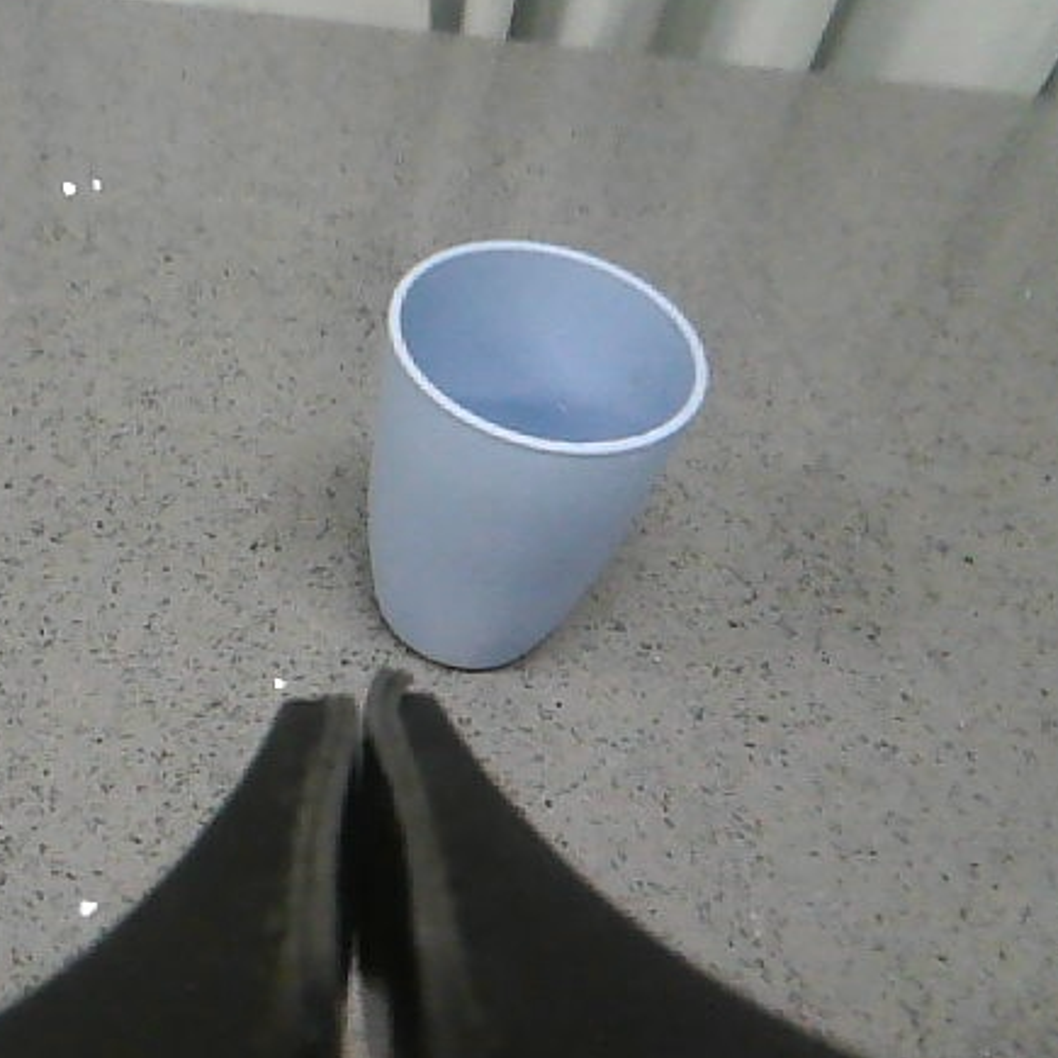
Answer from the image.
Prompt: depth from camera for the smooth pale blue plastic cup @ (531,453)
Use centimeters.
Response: 25.9

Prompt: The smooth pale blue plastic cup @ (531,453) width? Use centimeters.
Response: 7.0

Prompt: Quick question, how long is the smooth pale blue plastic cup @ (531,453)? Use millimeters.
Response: 116

